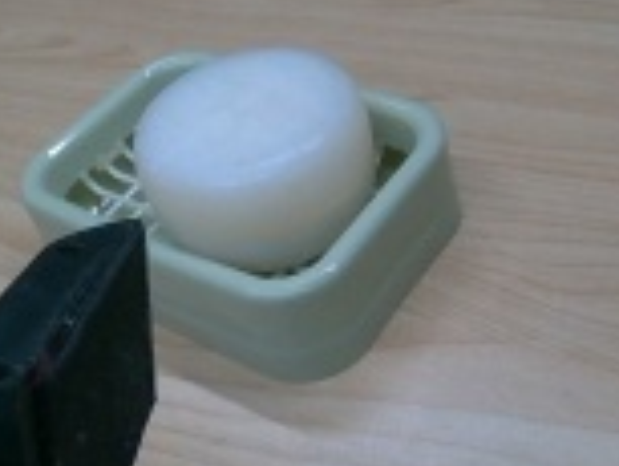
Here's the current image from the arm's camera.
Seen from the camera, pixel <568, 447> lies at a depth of 8 in.
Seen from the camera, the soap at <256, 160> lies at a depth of 9 in.
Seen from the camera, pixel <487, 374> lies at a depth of 9 in.
